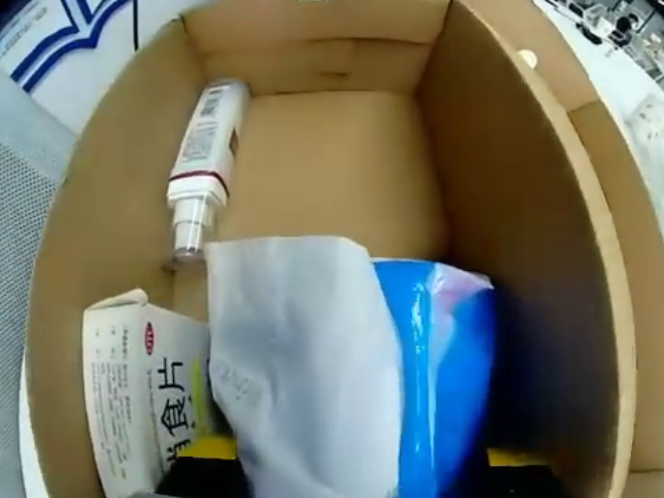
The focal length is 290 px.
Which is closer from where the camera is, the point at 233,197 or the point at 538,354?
the point at 538,354

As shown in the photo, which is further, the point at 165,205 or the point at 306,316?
the point at 165,205

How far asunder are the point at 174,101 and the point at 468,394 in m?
0.190

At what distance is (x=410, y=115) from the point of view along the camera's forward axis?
174 mm

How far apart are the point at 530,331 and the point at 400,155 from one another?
119 mm

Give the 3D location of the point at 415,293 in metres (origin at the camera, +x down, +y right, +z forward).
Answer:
(0.013, 0.024, 0.082)

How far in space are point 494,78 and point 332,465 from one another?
0.146 meters

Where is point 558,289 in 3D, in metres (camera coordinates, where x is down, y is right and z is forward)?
(0.009, 0.065, 0.066)

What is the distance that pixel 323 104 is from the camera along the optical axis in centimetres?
17.6

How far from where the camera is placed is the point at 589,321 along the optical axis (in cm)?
5.2

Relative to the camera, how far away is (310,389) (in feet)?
0.212

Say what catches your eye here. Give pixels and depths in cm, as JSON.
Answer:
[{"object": "tissue pack", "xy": [436, 404], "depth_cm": 6.9}, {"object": "printed carton", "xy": [145, 411], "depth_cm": 6.1}, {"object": "white tissue", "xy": [306, 404], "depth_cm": 6.4}]

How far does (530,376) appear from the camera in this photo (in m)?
0.072

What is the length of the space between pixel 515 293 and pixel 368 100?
153 mm

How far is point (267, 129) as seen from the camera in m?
0.168

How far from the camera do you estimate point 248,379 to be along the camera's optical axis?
0.074 m

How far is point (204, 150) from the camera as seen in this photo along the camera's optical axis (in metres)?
0.132

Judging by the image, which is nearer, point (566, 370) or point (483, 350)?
point (566, 370)
